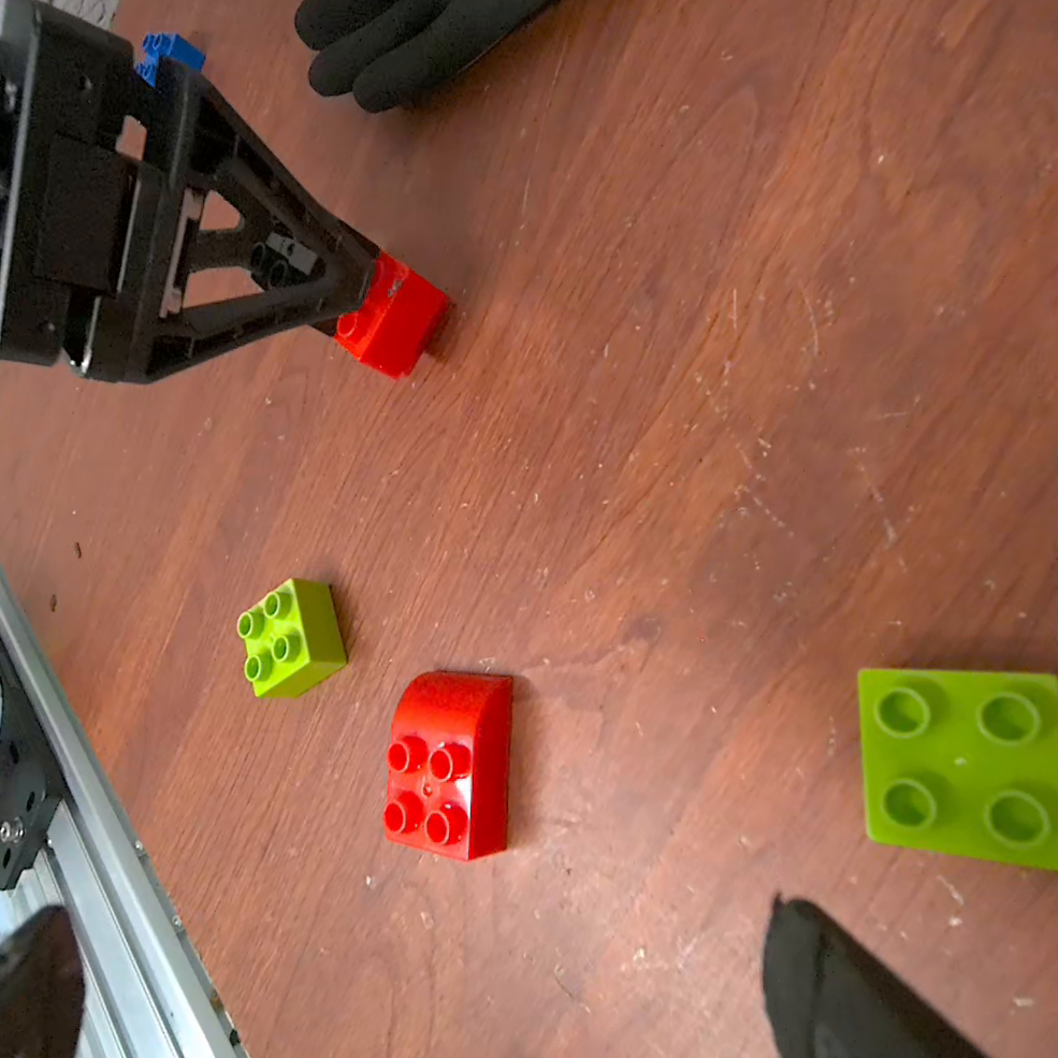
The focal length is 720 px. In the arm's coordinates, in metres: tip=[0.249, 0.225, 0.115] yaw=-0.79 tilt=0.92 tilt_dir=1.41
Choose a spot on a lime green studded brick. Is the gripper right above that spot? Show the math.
Lime green studded brick: at (962, 737)
Where the gripper would land: (700, 843)
Error right in the picture ≈ 0.056 m
Error up in the picture ≈ 0.024 m
Picture right, in the arm's axes = (cos(yaw), sin(yaw)) = (cos(-0.79), sin(-0.79)) = (0.704, -0.710)
Picture up, in the arm's axes = (-sin(yaw), cos(yaw)) = (0.710, 0.704)
Move = error right · picture right + error up · picture up = 0.056 · (0.704, -0.710) + 0.024 · (0.710, 0.704) = (0.056, -0.023) m
Goal = tip + move = (0.249, 0.225) + (0.056, -0.023) = (0.305, 0.202) m
Distance to move = √(0.056² + (-0.023)²) = 0.061 m
Lined up (within 0.02 m)? 0.061 ≥ 0.02, so no
